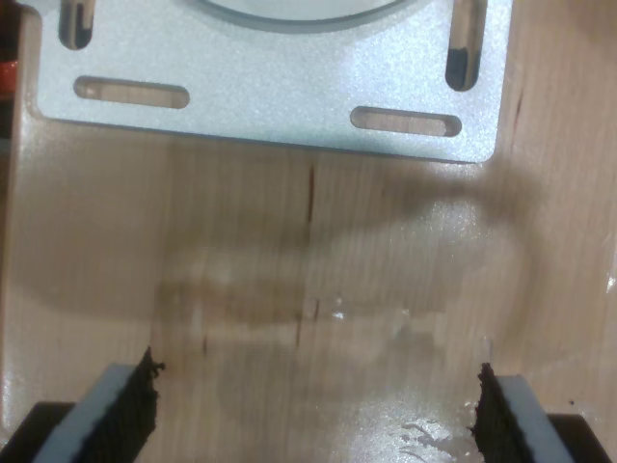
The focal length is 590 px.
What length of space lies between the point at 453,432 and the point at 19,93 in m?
0.16

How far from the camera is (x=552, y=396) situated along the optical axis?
182 millimetres

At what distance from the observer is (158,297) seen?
0.573 ft

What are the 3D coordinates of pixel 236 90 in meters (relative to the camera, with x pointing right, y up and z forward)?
(-0.022, 0.039, 0.165)

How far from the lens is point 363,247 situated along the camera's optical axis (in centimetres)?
17.5

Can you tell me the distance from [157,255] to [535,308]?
0.375ft

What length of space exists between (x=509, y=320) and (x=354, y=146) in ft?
0.23

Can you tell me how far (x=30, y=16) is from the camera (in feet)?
0.53

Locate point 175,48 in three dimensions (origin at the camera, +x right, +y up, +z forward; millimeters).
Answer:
(-39, 50, 163)

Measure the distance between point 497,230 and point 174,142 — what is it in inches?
3.89

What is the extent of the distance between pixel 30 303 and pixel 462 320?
12.9 cm

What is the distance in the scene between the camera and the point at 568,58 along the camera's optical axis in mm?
172

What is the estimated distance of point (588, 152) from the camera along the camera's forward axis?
17.5 centimetres

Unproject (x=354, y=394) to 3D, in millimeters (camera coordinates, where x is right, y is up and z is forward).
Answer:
(12, -50, 179)

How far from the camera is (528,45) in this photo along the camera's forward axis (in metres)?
0.17

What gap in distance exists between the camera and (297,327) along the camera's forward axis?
0.18m

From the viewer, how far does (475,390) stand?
0.18 m

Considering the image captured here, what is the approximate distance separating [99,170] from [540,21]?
0.440 feet
